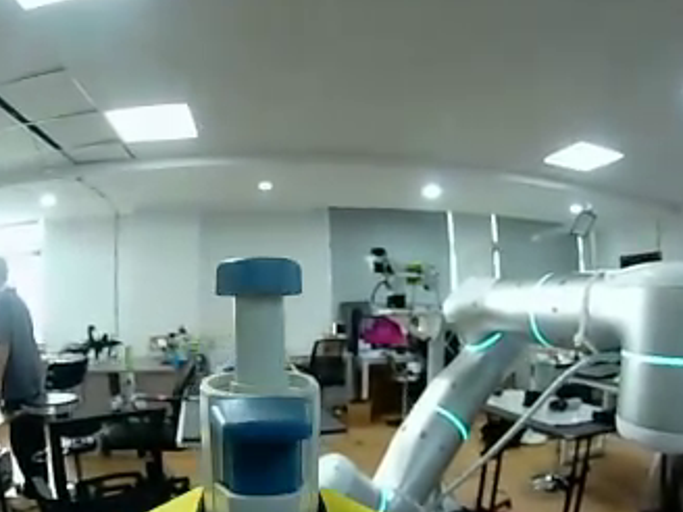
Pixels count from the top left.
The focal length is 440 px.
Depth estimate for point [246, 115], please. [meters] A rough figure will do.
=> 3.05 meters.
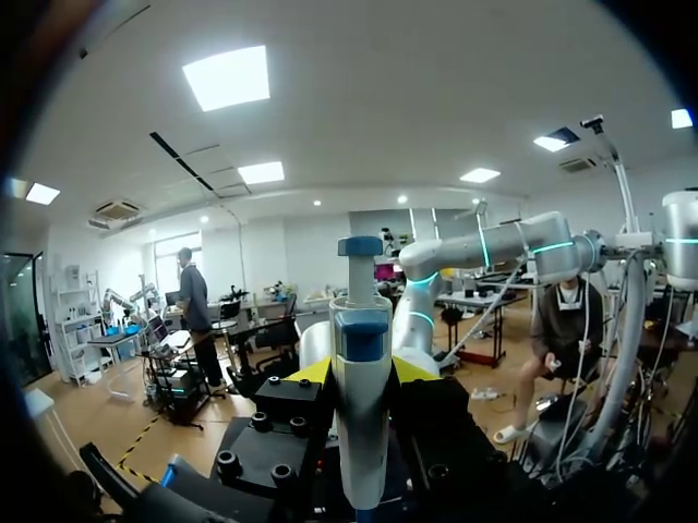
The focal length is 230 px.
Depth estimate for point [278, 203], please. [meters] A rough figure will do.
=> 3.96 meters.
